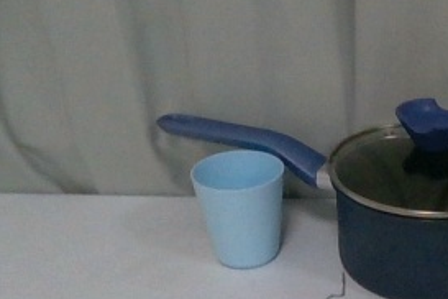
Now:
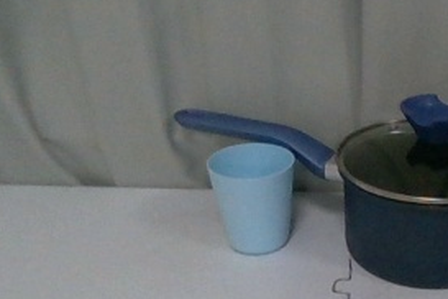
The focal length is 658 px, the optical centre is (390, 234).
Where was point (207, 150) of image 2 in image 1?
[193, 156]
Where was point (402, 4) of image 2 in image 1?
[397, 2]
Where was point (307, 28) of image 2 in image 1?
[296, 28]
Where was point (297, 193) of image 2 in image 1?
[288, 200]
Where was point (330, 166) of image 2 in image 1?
[322, 175]
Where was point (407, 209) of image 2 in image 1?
[403, 223]
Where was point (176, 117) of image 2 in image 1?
[159, 122]
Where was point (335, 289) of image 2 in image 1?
out of view
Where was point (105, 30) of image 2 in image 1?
[82, 31]
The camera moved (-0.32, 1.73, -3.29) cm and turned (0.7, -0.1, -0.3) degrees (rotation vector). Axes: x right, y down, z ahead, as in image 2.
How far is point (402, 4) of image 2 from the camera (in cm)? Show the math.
In image 1: (397, 2)
Lens distortion: small
With the camera's turn undone = (397, 2) rotated by (-0.7, 0.1, 0.3) degrees = (399, 11)
Parallax in y = 11 - 4 = 7 px, too small to triangulate
Depth ≈ 57.2 cm
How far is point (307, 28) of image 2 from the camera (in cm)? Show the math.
In image 1: (296, 28)
Lens distortion: small
With the camera's turn undone = (296, 28) rotated by (-0.7, 0.1, 0.3) degrees = (299, 36)
Parallax in x = 299 - 307 = -8 px, too small to triangulate
Depth ≈ 59.1 cm
